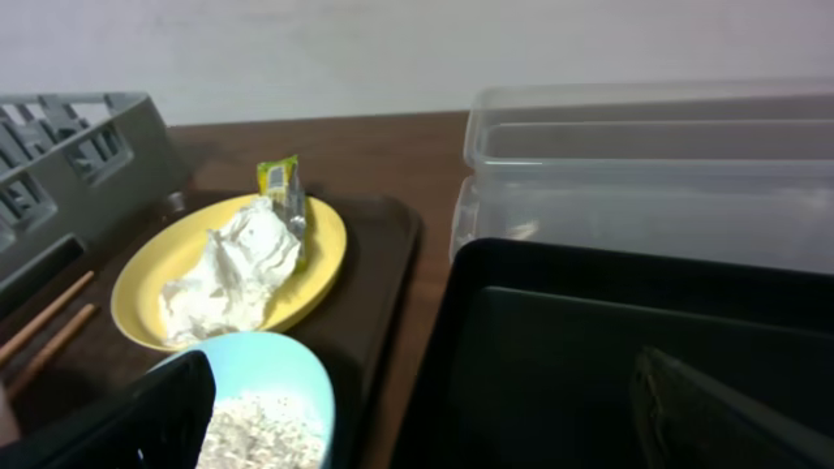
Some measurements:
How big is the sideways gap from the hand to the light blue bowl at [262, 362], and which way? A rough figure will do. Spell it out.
Nine centimetres to the left.

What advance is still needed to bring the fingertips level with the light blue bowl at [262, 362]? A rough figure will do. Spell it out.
Twelve centimetres.

